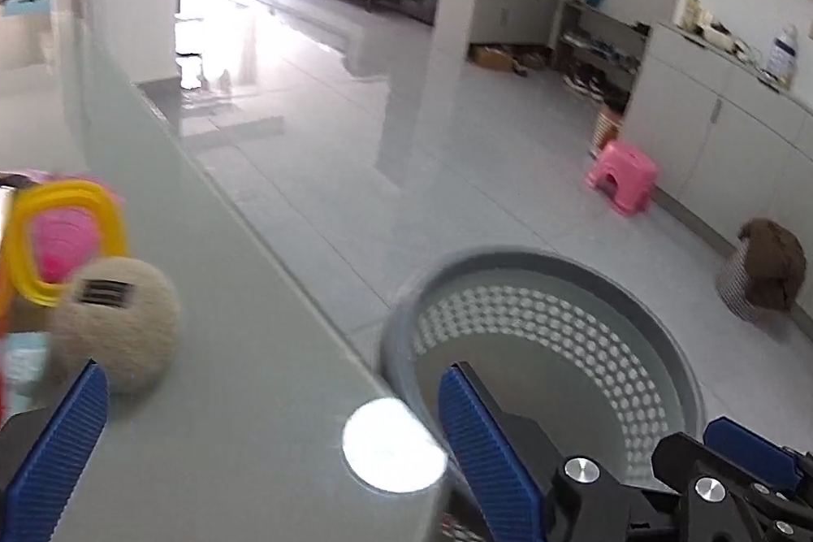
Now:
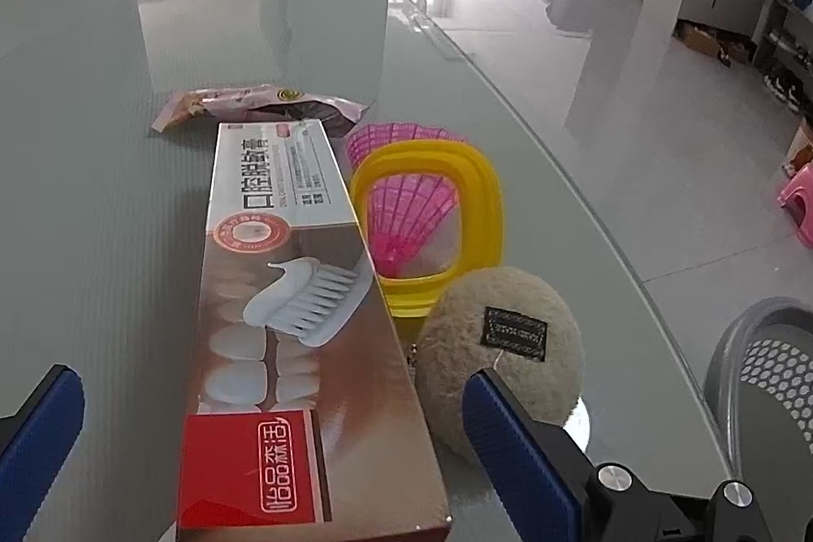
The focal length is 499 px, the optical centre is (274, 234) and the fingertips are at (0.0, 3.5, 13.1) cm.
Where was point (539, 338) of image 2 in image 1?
[119, 293]
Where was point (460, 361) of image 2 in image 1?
[64, 315]
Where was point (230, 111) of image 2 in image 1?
out of view
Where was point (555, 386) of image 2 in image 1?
[135, 323]
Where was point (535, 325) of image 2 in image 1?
[120, 286]
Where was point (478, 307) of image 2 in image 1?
[80, 281]
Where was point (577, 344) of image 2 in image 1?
[169, 298]
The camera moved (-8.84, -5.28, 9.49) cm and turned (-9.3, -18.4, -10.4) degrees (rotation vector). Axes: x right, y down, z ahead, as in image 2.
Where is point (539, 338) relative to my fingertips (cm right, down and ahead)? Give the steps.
In image 1: (119, 293)
Lens distortion: too large to triangulate
Depth ≈ 15.3 cm
Right of the camera ≈ 9.2 cm
Down from the camera ≈ 3.6 cm
From the fingertips = (right, down, depth) − fingertips = (9.2, 3.6, 15.3) − (0.0, 3.5, 13.1) = (9.2, 0.1, 2.2) cm
Is that point where the fingertips would close? no
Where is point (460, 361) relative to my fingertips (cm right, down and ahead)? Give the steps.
In image 1: (64, 315)
Lens distortion: too large to triangulate
Depth ≈ 15.2 cm
Right of the camera ≈ 6.1 cm
Down from the camera ≈ 4.2 cm
From the fingertips = (right, down, depth) − fingertips = (6.1, 4.2, 15.2) − (0.0, 3.5, 13.1) = (6.1, 0.7, 2.1) cm
Is that point where the fingertips would close? no
